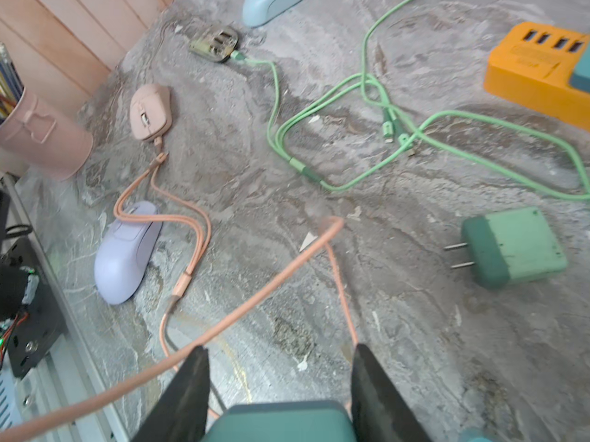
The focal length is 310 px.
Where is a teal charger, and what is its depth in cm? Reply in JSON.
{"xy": [279, 432], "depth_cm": 7.4}
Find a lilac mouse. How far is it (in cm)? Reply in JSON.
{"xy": [127, 249], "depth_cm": 33.4}
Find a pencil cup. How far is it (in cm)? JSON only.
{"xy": [41, 139], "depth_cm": 45.6}
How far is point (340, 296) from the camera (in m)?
0.253
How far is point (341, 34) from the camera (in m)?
0.391
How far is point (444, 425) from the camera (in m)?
0.195
